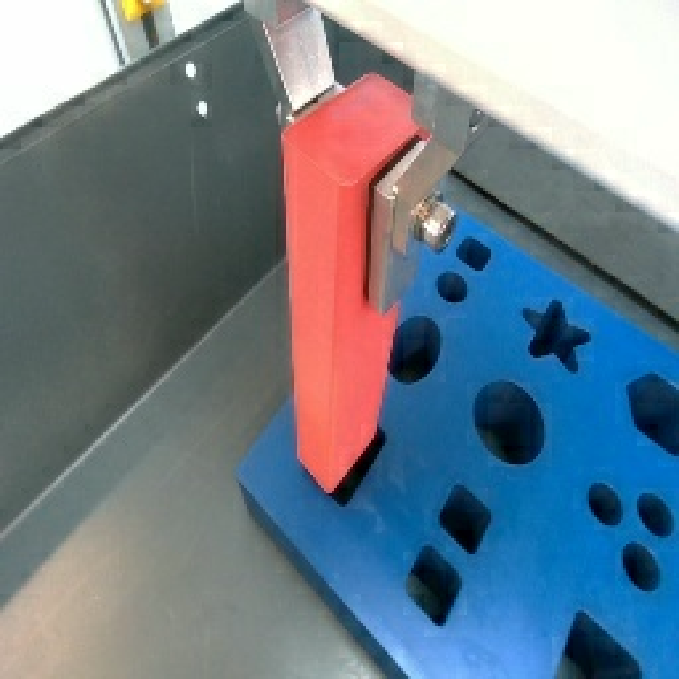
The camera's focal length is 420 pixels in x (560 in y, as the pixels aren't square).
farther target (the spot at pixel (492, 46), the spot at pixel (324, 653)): spot at pixel (324, 653)
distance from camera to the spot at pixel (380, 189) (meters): 0.110
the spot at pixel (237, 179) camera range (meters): 0.318
